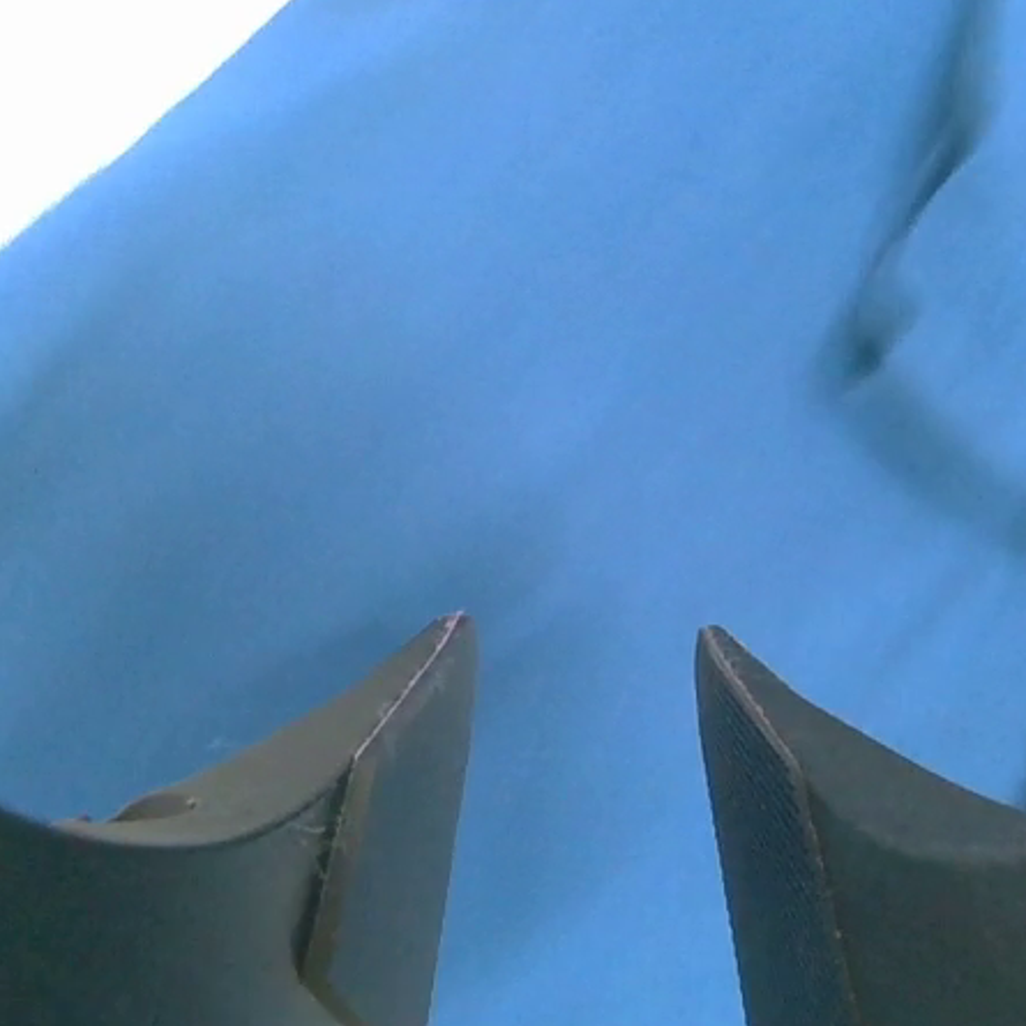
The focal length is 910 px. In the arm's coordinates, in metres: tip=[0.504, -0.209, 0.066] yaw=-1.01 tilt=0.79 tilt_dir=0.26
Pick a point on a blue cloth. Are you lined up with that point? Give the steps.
Blue cloth: at (868, 321)
Spot straight below the gripper: (517, 589)
Error right in the picture ≈ 0.080 m
Error up in the picture ≈ 0.058 m
Picture right, in the arm's axes = (cos(yaw), sin(yaw)) = (cos(-1.01), sin(-1.01)) = (0.532, -0.847)
Picture up, in the arm's axes = (-sin(yaw), cos(yaw)) = (0.847, 0.532)
Move = error right × picture right + error up × picture up = 0.080 × (0.532, -0.847) + 0.058 × (0.847, 0.532) = (0.092, -0.037) m
Goal = tip + move = (0.504, -0.209) + (0.092, -0.037) = (0.596, -0.246) m
Length of the move = √(0.092² + (-0.037)²) = 0.099 m
Lined up (within 0.02 m)? 0.099 ≥ 0.02, so no
